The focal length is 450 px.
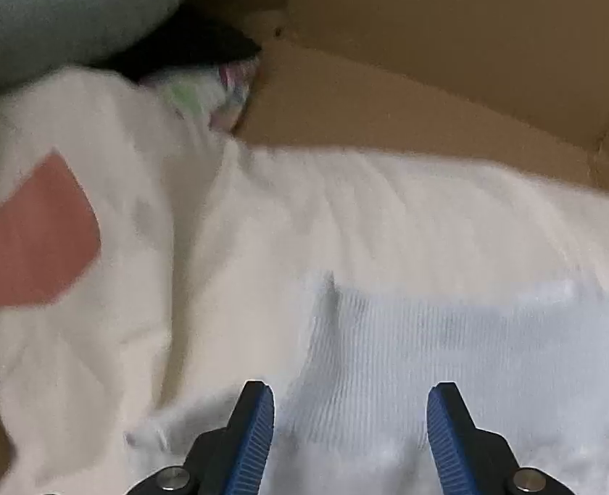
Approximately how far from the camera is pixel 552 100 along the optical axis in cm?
30.6

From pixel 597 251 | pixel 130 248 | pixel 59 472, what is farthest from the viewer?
pixel 597 251

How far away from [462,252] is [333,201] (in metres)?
0.07

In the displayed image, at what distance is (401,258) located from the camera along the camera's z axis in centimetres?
22.2

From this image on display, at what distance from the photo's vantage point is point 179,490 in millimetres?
71

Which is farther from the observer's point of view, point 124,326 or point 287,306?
point 287,306

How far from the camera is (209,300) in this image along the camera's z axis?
0.20m

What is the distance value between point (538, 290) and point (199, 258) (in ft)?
0.56

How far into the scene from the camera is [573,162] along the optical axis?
0.33 metres

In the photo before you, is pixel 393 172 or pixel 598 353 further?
pixel 393 172

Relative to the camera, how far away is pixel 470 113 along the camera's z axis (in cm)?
33.9

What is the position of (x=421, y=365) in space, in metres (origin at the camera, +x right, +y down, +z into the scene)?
(0.050, 0.051, 0.183)

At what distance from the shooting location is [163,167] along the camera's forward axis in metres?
0.20

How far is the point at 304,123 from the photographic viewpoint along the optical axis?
31.8 centimetres

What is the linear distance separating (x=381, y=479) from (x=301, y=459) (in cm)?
3.2

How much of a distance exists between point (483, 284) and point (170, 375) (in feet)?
0.52

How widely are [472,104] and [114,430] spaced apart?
1.135 feet

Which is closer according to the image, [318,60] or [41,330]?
[41,330]

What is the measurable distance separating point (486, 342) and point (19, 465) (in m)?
0.21

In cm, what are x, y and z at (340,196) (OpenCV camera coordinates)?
(2.0, -2.8, 24.4)

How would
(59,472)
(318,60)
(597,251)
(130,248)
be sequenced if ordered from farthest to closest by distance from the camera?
(318,60) > (597,251) > (130,248) > (59,472)

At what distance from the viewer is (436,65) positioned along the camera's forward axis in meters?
0.33

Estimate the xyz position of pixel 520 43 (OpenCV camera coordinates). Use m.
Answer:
(0.160, -0.161, 0.287)
